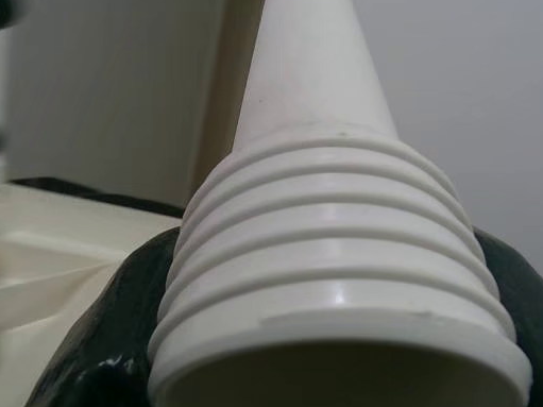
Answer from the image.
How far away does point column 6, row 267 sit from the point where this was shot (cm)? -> 33.5 centimeters
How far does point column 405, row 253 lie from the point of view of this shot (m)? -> 0.054 meters
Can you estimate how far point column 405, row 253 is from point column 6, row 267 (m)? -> 0.362 meters
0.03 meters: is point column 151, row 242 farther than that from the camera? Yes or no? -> yes
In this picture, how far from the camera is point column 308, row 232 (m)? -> 0.053 meters
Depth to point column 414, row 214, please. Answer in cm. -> 5.8 centimeters
